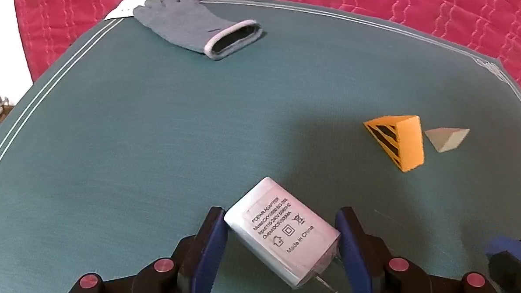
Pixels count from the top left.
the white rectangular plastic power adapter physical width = 3 cm
